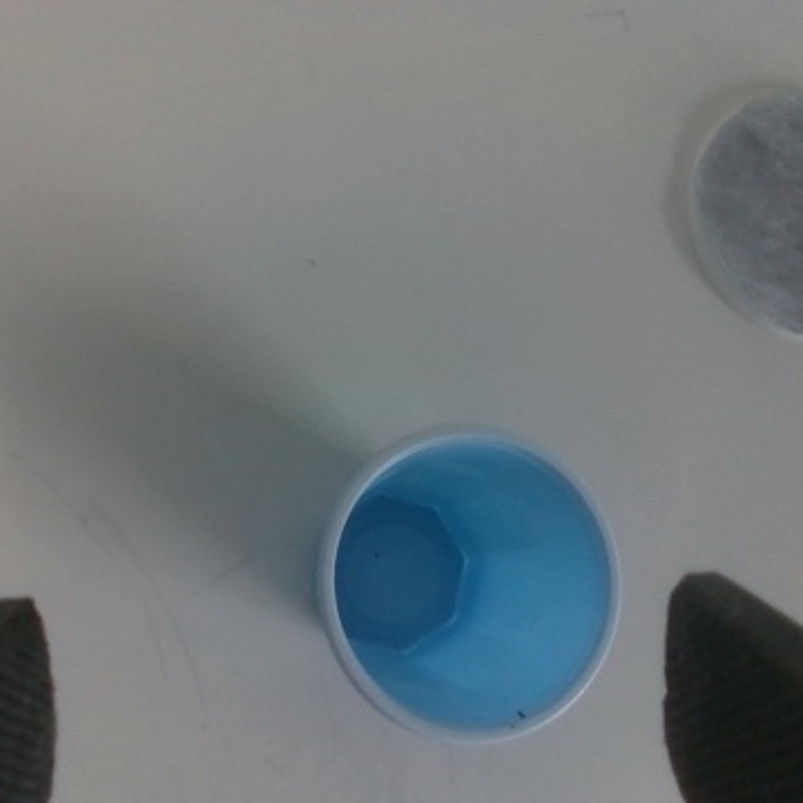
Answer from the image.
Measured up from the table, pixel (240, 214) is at 0 inches.
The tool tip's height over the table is 7 inches.
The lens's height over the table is 12 inches.
